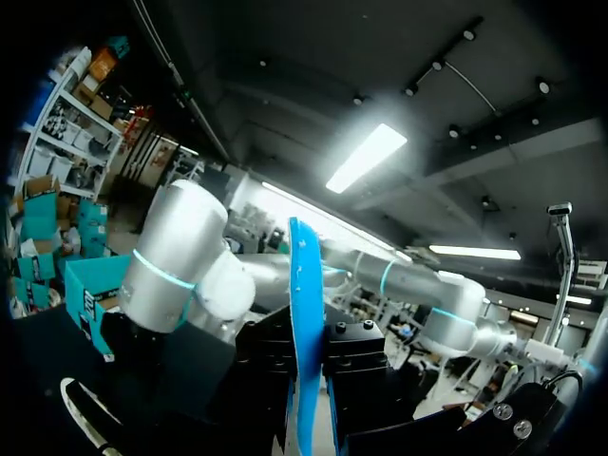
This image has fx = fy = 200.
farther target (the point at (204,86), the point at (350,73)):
the point at (204,86)
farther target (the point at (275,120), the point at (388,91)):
the point at (275,120)
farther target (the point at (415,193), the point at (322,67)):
the point at (415,193)
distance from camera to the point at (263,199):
16 feet
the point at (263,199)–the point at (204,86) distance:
10 feet
